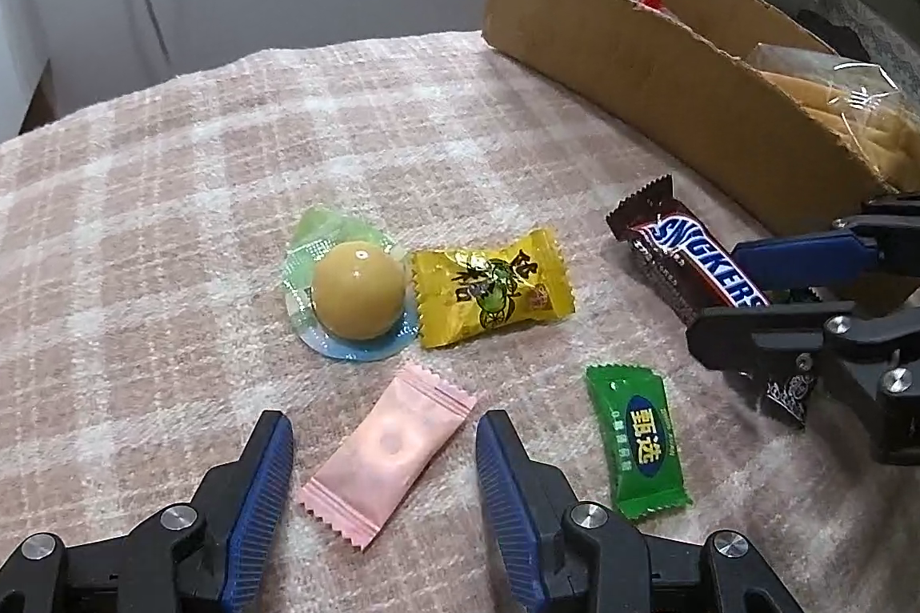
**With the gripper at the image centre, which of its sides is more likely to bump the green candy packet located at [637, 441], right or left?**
Right

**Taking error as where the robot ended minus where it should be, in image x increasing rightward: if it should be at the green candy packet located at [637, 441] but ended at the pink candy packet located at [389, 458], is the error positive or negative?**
Negative

